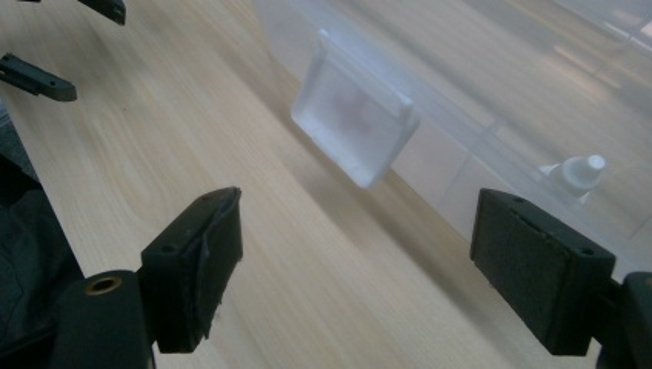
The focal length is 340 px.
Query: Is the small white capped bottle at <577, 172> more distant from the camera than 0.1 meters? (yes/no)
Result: yes
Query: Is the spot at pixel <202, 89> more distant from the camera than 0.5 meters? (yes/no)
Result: no
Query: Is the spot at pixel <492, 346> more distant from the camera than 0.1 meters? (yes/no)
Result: yes
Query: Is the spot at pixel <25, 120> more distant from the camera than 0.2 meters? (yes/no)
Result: yes
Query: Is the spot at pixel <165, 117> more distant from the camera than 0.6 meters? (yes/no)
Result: no
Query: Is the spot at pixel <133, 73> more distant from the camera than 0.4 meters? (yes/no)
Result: no
